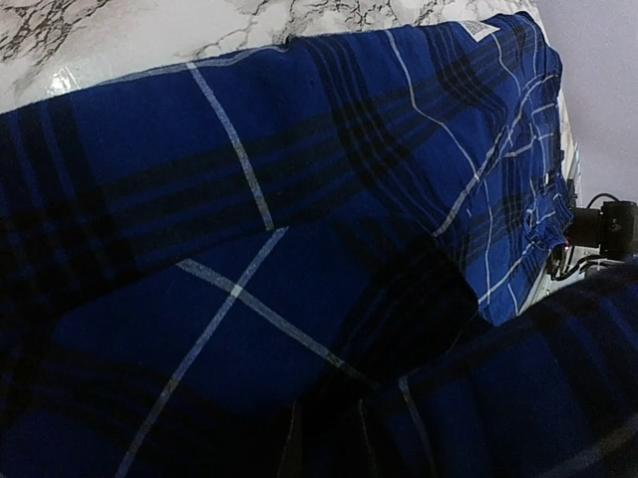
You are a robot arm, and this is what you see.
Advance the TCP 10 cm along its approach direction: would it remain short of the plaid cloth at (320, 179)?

no

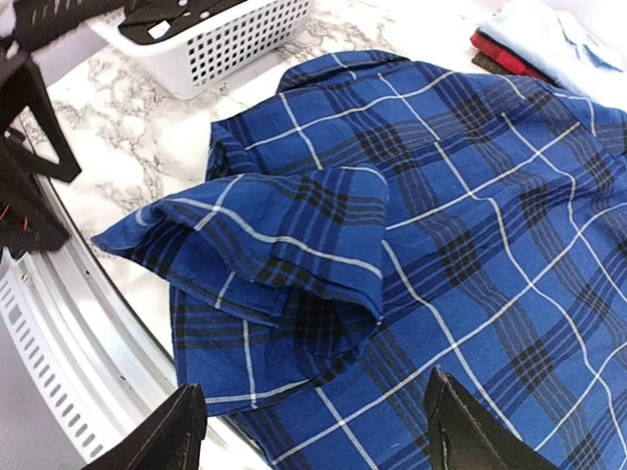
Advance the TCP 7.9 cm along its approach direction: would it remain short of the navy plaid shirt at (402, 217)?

yes

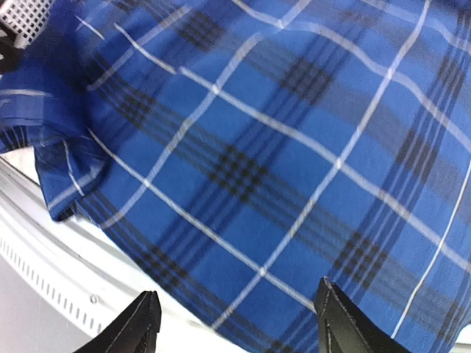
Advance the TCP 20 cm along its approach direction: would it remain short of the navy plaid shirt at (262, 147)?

no

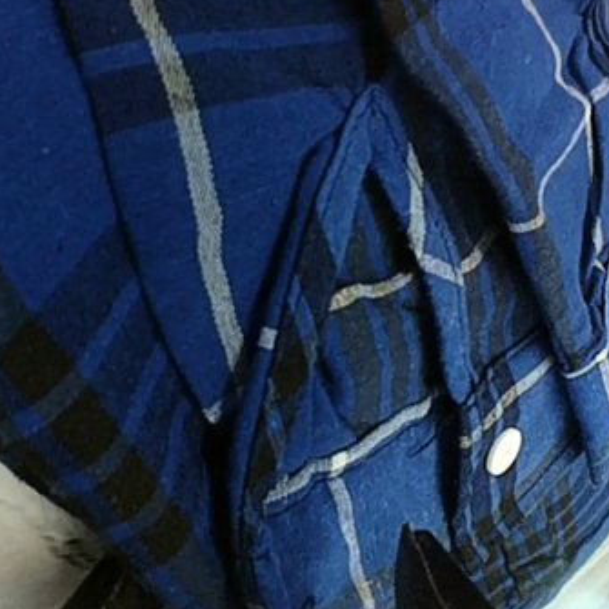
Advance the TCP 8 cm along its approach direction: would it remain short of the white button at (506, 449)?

no

